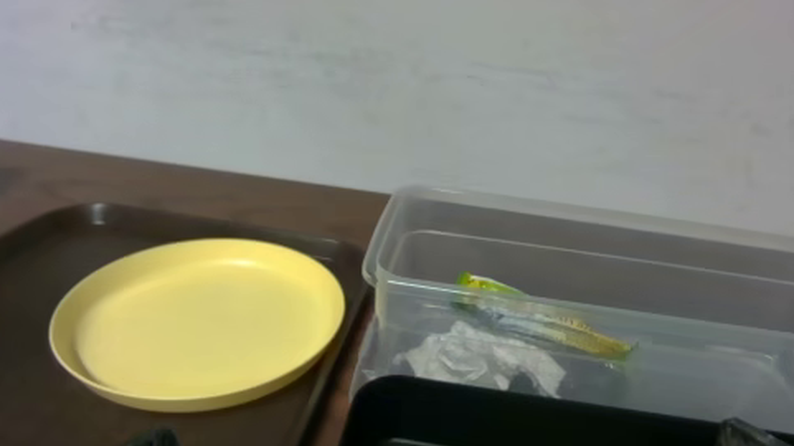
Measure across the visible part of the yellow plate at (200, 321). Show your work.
True span ≈ 18.0 cm
Edge pixels: (51, 325), (339, 325)
Span in pixels = 339 - 51 = 288 px
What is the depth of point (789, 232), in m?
0.584
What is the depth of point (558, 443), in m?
0.299
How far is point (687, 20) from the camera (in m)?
0.494
